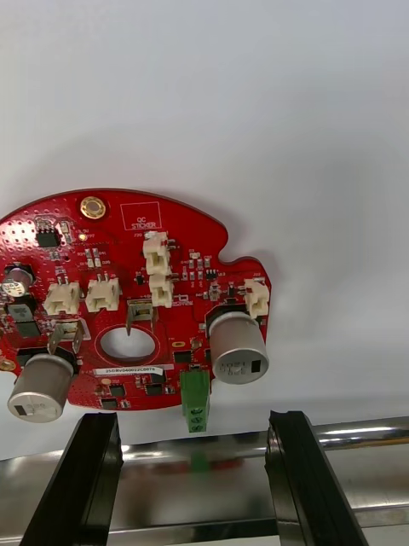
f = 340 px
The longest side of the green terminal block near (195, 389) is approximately 2.0 centimetres.
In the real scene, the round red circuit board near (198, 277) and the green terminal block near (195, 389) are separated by 4.2 centimetres, point to point.
